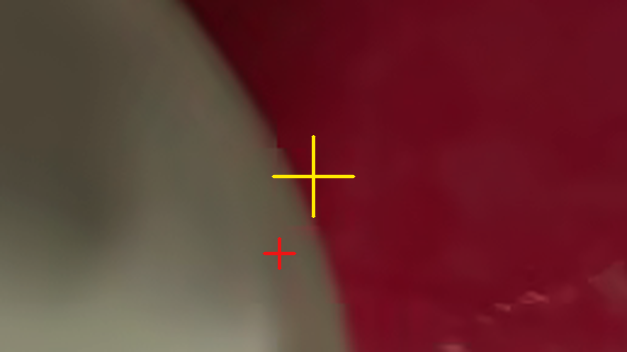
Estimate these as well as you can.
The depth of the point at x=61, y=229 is 111 millimetres.
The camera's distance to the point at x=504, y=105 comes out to 115 millimetres.
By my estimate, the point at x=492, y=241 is 120 millimetres from the camera.
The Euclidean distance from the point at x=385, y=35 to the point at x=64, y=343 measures 65 millimetres.
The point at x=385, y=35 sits 115 millimetres from the camera.
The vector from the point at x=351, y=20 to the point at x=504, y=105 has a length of 25 millimetres.
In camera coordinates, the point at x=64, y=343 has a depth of 115 millimetres.
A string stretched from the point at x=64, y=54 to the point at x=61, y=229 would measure 24 millimetres.
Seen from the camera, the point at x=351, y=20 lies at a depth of 115 millimetres.
